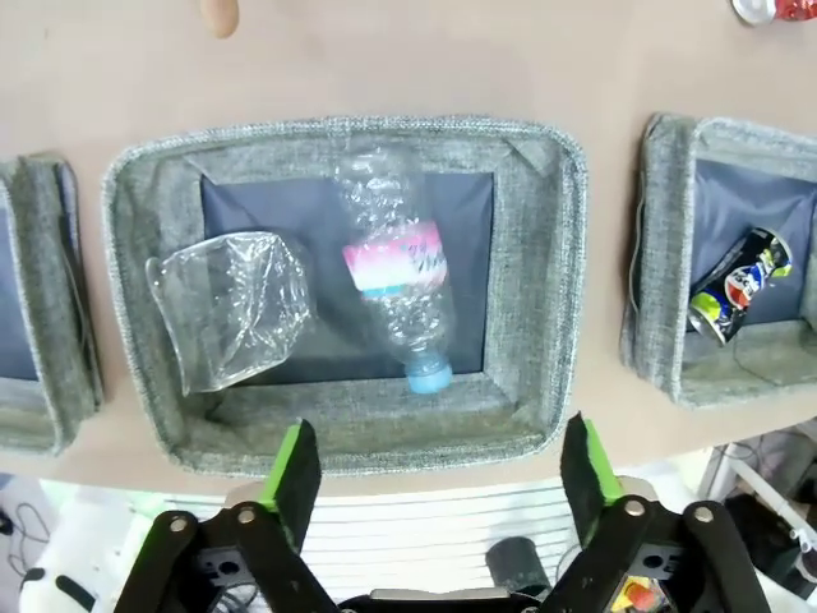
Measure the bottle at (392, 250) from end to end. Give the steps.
Physical size ~ 17.4 cm
Endpoints: (366, 148), (430, 392)
Apparent size = sqrt((430 - 366)**2 + (392 - 148)**2) = 252 px
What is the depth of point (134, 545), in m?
0.498
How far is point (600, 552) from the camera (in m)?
0.082
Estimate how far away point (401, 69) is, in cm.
29.0
